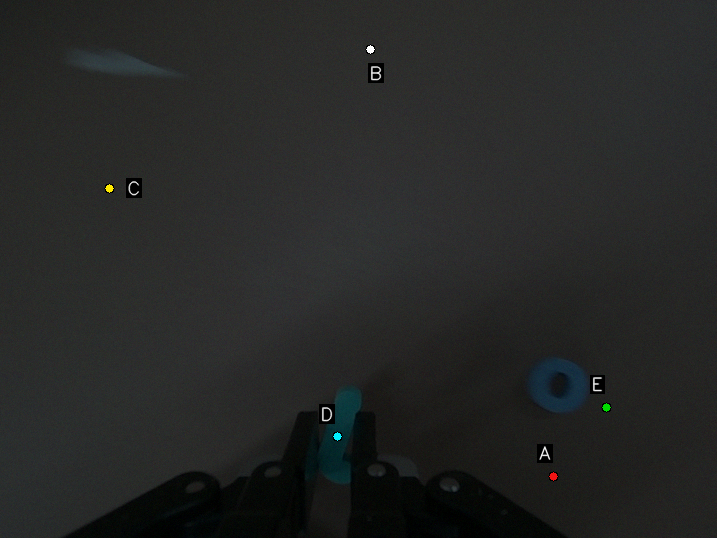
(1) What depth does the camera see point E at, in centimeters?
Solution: 20.0 cm.
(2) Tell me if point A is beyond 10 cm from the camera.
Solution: Yes.
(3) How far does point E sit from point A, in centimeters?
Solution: 4.0 cm.
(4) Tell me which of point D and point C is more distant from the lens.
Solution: Point C.
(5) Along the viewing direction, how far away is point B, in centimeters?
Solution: 21.2 cm.
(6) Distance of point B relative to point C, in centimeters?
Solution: 14.6 cm.
